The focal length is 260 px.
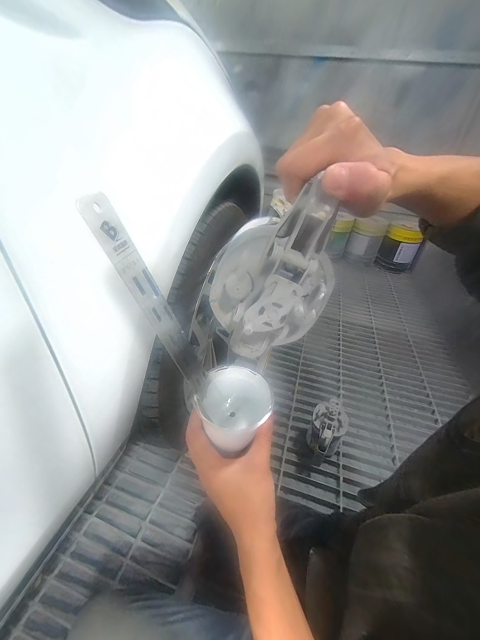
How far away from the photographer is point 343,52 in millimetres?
1498

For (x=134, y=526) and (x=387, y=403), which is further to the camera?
(x=387, y=403)

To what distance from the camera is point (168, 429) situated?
1.873ft

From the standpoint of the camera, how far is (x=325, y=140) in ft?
0.608

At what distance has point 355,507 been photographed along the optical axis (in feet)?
2.584

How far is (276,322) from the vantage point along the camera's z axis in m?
0.213

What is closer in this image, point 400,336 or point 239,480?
point 239,480

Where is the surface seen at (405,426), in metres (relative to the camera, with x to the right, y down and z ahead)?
(0.625, 0.402, 1.001)

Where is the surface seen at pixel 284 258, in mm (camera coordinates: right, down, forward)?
(35, -48, 209)

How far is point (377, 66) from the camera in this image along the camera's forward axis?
156.8cm

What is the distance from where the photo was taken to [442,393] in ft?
3.720

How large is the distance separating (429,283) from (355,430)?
57.13 inches

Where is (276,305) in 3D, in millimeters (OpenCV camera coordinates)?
(29, -11, 206)

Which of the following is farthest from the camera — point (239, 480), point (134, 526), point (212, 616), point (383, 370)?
point (383, 370)

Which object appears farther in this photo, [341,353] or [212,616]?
[341,353]

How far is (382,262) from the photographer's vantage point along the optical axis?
207.6cm

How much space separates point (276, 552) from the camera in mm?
249

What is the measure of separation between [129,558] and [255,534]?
657 mm

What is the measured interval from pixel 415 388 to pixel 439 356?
297 millimetres

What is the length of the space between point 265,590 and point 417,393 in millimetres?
1176

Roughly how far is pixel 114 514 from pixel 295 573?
58.4 cm

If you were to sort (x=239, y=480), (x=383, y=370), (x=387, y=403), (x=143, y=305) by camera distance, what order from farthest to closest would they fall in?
(x=383, y=370) > (x=387, y=403) > (x=239, y=480) > (x=143, y=305)

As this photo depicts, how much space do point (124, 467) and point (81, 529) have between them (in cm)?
17.0
